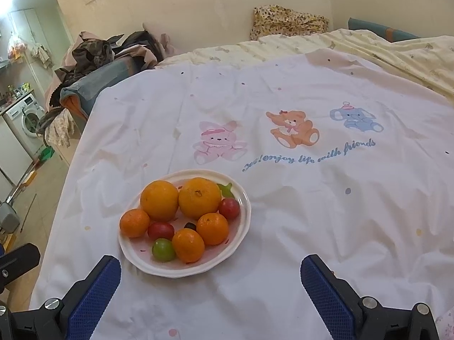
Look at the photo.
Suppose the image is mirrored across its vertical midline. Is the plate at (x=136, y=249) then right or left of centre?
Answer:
right
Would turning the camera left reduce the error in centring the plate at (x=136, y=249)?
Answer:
yes
